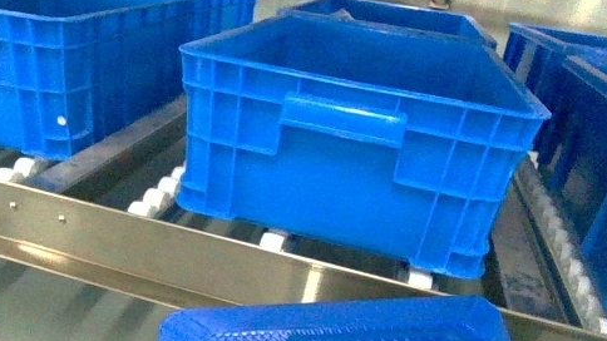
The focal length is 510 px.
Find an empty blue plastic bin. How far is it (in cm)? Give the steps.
Position in the image: (354, 147)
Edge pixels: (183, 78), (518, 162)
Apparent size = √((518 − 183)² + (162 − 78)²) = 345 px
Actual size ≈ 29.7 cm
Depth = focal length × actual size / apparent size = 510 × 29.7 / 345 = 43.9 cm
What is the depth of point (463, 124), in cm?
40.7
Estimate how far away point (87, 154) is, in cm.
57.7
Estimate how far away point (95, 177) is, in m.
0.559
